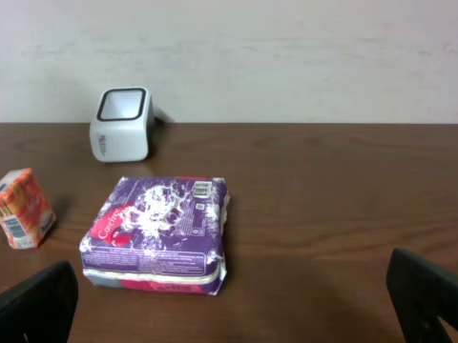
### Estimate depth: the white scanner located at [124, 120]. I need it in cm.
46.6

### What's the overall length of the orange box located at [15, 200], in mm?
79

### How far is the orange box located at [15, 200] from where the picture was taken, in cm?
30.6

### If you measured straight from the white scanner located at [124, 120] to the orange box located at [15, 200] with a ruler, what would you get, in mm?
200

